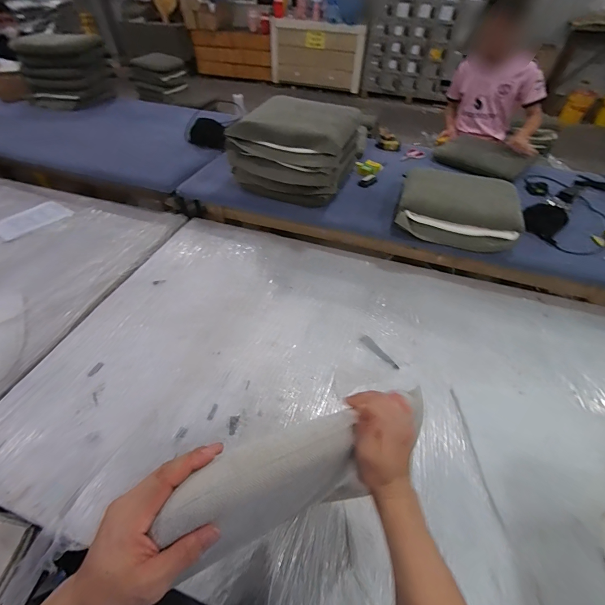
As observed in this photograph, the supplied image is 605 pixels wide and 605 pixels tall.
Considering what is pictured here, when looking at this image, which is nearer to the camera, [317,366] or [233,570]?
[233,570]

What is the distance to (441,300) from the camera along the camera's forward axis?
3.863 ft

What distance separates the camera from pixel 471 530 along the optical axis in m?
0.704

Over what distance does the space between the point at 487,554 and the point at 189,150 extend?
215.6 cm

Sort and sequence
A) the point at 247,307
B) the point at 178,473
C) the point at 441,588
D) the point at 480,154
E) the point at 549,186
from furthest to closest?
the point at 480,154, the point at 549,186, the point at 247,307, the point at 441,588, the point at 178,473

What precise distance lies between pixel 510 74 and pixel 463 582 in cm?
222.9

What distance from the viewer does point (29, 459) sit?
80.3 cm

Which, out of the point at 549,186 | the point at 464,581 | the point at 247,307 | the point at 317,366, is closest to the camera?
the point at 464,581

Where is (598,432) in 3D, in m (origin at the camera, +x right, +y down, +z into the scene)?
(0.727, 0.319, 0.777)

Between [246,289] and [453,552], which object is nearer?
[453,552]

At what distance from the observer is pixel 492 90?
70.22 inches

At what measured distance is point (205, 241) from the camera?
4.686 feet

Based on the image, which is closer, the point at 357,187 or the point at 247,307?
the point at 247,307

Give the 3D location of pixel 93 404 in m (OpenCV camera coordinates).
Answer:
(-0.593, 0.290, 0.898)

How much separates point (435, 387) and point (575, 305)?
700 mm

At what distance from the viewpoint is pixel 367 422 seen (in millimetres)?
410

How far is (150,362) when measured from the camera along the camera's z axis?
0.995 metres

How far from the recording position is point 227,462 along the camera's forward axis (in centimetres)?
32.0

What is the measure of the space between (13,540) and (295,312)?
958 mm

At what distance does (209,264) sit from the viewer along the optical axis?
1.318 metres

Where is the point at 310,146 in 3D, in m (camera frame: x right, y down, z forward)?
(0.031, -0.587, 1.188)

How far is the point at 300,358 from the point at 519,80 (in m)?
1.966

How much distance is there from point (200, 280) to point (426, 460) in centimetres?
96.5
